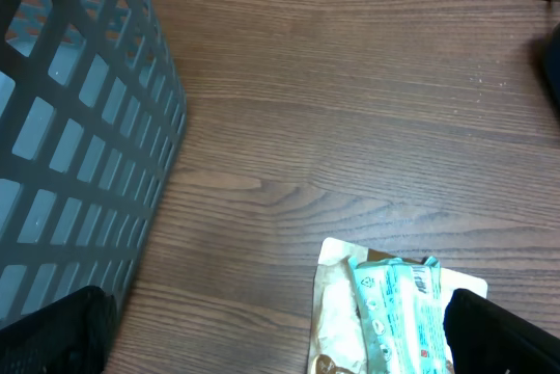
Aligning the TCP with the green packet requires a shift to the right.
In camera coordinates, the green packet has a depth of 28.5 cm.
